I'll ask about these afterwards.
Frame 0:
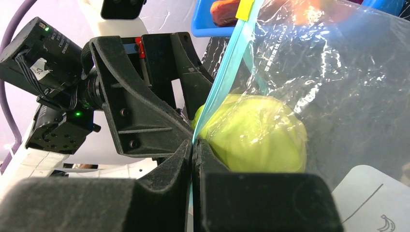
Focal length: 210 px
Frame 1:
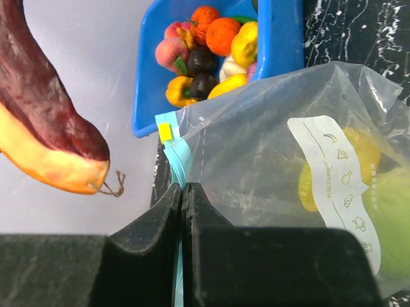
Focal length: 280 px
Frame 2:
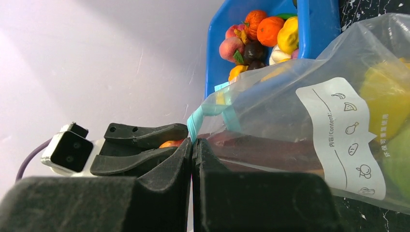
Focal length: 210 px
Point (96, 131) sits 674 mm from the camera.
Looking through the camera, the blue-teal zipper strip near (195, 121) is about 145 mm away.
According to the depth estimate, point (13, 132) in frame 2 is 596 mm from the camera.
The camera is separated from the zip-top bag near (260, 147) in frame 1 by 196 mm.
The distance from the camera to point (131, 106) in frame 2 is 709 mm.
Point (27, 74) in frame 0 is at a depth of 204 mm.
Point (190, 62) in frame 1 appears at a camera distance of 580 mm.
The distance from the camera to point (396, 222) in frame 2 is 277 mm.
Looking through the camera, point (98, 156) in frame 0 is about 718 mm away.
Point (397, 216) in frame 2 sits 277 mm from the camera.
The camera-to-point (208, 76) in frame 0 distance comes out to 227 mm.
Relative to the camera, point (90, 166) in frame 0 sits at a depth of 689 mm.
